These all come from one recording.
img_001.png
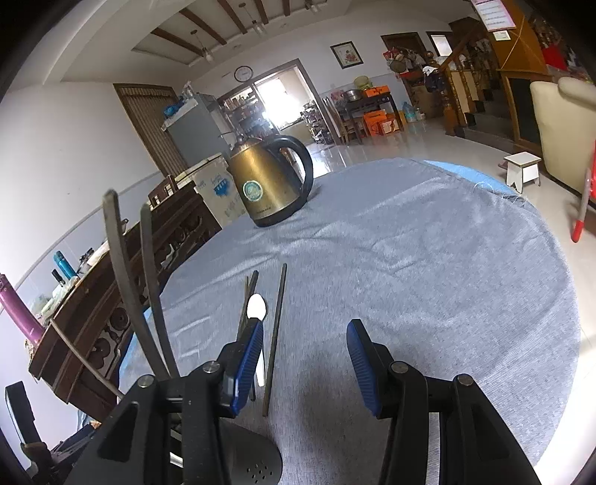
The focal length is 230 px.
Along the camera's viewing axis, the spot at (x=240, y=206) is 2.37 meters out.
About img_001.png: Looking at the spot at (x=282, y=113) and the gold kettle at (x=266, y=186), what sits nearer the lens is the gold kettle at (x=266, y=186).
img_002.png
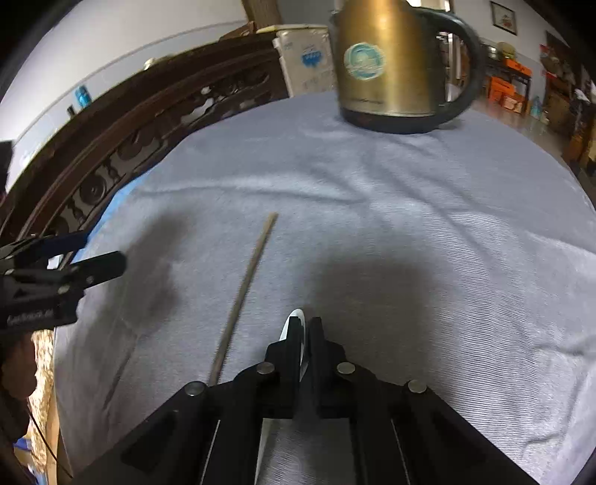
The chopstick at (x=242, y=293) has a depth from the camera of 0.15 meters.
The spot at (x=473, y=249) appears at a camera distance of 0.13 meters.
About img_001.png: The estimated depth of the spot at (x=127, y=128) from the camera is 1.60 meters.
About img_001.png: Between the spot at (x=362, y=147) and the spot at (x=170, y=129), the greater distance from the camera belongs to the spot at (x=362, y=147).
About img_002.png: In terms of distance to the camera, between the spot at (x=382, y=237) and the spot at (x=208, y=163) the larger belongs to the spot at (x=208, y=163).
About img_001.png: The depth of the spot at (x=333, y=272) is 0.32 meters.
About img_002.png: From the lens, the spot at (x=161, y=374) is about 0.13 meters away.
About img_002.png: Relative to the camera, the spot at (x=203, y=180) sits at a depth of 0.25 meters.
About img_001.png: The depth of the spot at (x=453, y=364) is 0.15 meters.
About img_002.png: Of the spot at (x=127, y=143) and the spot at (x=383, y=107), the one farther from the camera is the spot at (x=127, y=143).
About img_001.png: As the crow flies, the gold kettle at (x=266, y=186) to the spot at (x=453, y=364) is 0.48 meters.
